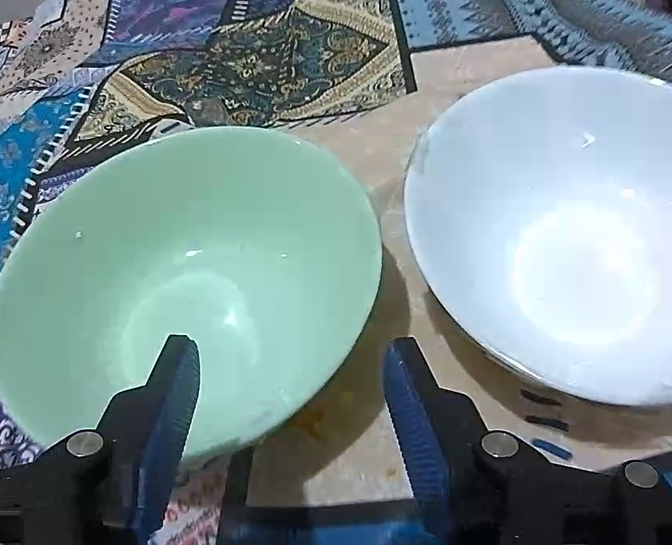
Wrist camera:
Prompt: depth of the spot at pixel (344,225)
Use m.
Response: 0.165 meters.

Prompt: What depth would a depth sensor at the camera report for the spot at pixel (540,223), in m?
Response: 0.191 meters.

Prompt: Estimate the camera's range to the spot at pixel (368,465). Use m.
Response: 0.150 meters.

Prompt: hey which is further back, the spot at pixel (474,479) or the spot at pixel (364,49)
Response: The spot at pixel (364,49).

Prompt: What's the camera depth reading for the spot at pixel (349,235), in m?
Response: 0.161 meters.

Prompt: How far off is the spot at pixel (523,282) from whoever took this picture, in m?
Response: 0.181 meters.

